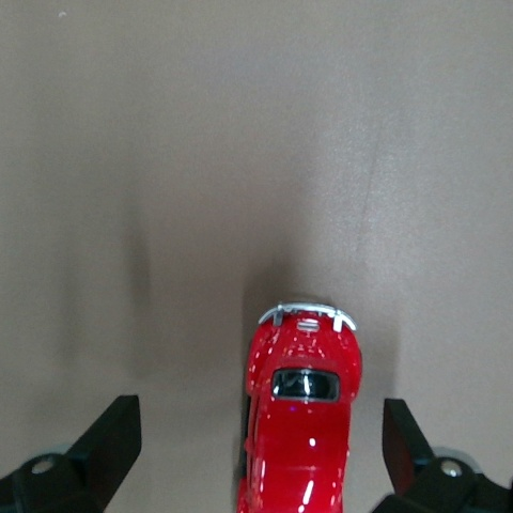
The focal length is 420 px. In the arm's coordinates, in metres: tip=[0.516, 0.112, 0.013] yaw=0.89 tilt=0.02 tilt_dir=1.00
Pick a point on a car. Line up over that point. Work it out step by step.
Car: at (304, 373)
Where the gripper would land: (266, 408)
Gap right in the image ~ 0.014 m
Gap up in the image ~ 0.019 m
Image right, in the arm's axes = (cos(yaw), sin(yaw)) = (cos(0.89), sin(0.89)) = (0.629, 0.777)
Image up, in the arm's axes = (-sin(yaw), cos(yaw)) = (-0.777, 0.629)
Move = gap right * image right + gap up * image up = 0.014 * (0.629, 0.777) + 0.019 * (-0.777, 0.629) = (-0.006, 0.023) m
Goal = tip + move = (0.516, 0.112) + (-0.006, 0.023) = (0.510, 0.135) m
Distance to move = sqrt((-0.006)**2 + 0.023**2) = 0.024 m
Lined up already (within 0.02 m)? 0.024 >= 0.02, so no
